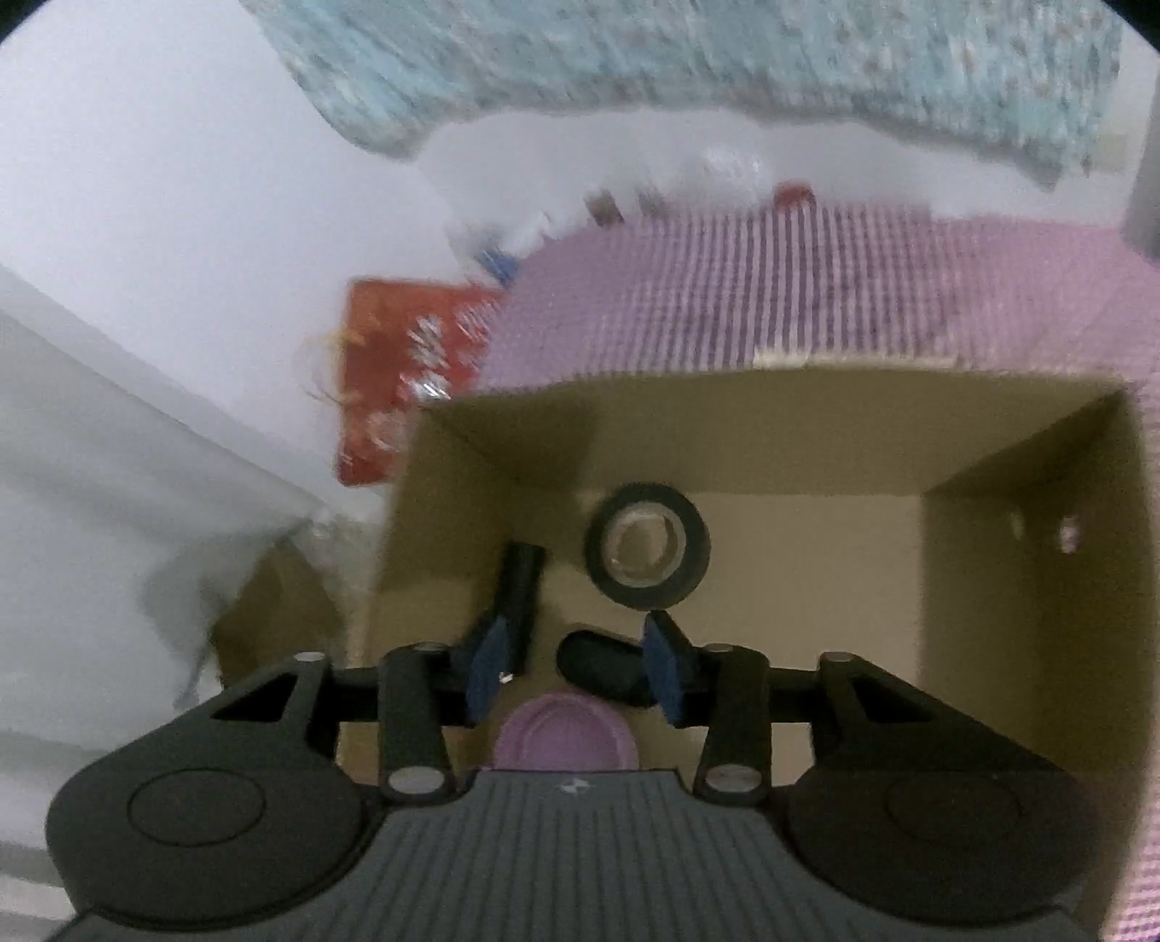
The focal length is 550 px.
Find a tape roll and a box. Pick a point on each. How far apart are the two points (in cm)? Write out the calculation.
Tape roll: pixel (646, 541), depth ≈ 28.9 cm
Box: pixel (952, 527), depth ≈ 22.8 cm
Gap in the image plane ≈ 15.4 cm
Depth gap = 28.9 − 22.8 = 6.1 cm
Total distance = √(gap in the image plane² + depth gap²) = √(15.4² + 6.1²) = 16.6 cm
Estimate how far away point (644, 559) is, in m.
0.286
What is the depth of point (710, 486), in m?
0.284
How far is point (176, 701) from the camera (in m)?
0.843
